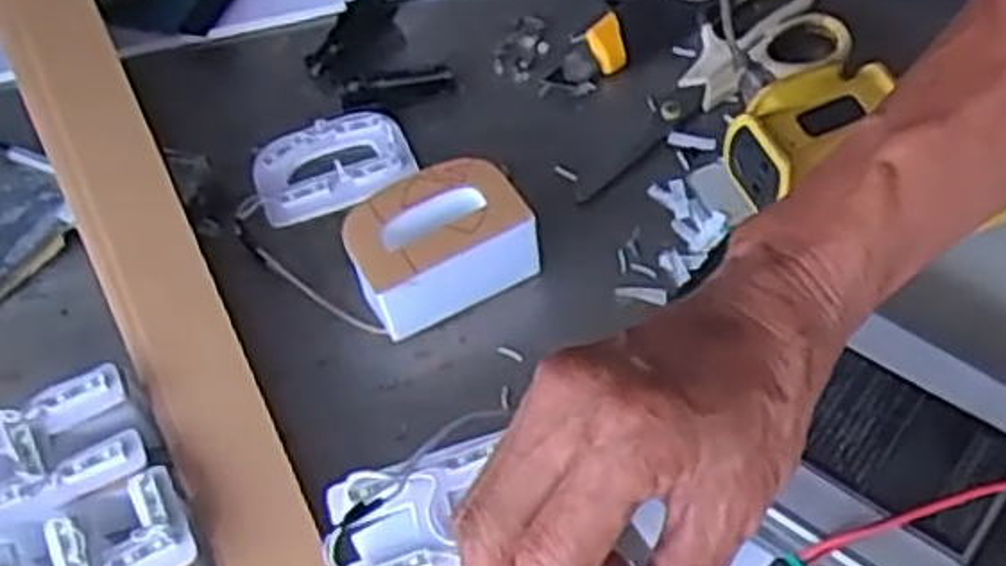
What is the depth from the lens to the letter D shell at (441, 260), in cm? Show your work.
Edge pixels: (358, 283), (525, 199)
True size parallel to the image plane ≈ 9.1 cm
Size in the image = √((525 - 358)² + (283 - 199)²) = 187 px
Focal length ≈ 1100 px
Distance = focal length × true size / size in the image = 1100 × 9.1 / 187 = 53.5 cm
